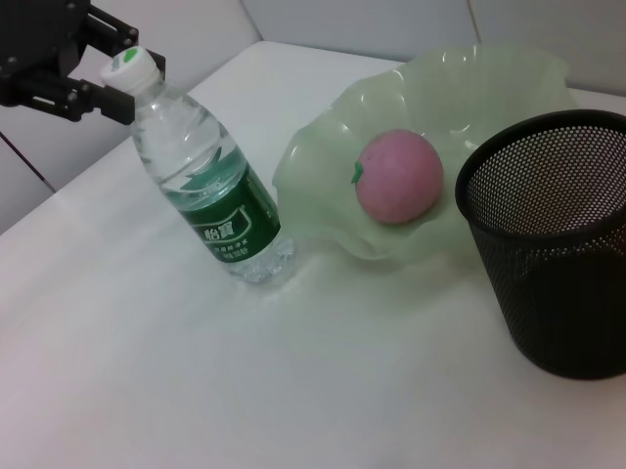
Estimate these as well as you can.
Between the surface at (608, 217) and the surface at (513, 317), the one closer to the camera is the surface at (608, 217).
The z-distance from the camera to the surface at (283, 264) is 44 centimetres.
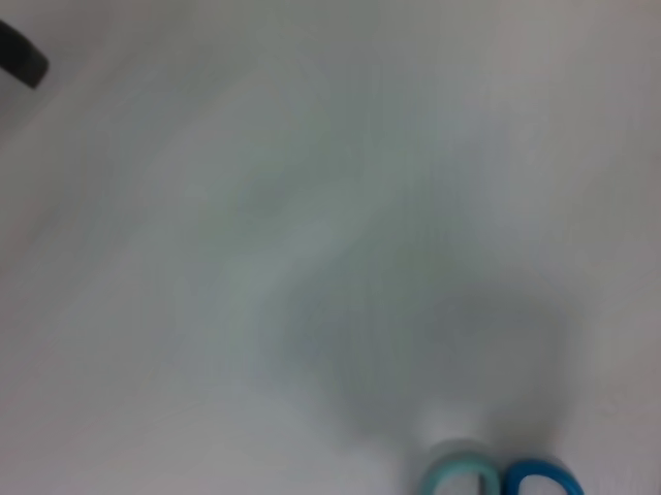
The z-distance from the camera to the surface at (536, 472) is 19 centimetres.
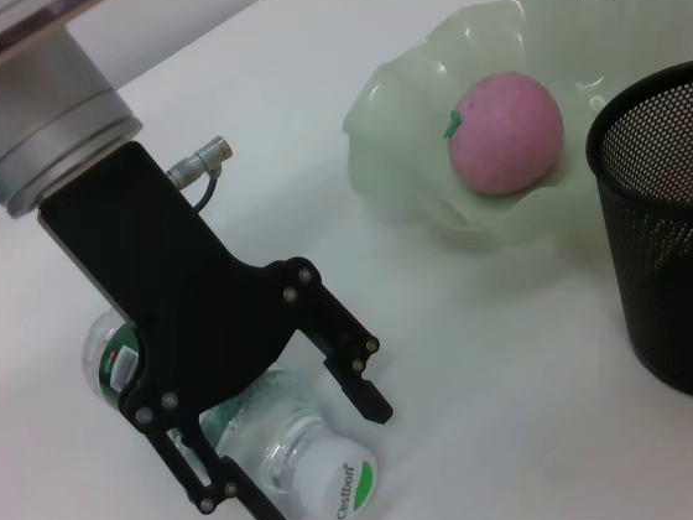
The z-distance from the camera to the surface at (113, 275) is 27 centimetres.
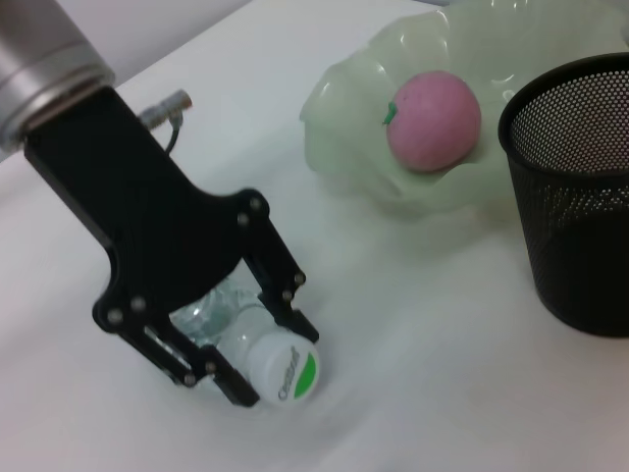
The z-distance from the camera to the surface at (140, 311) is 25 centimetres.
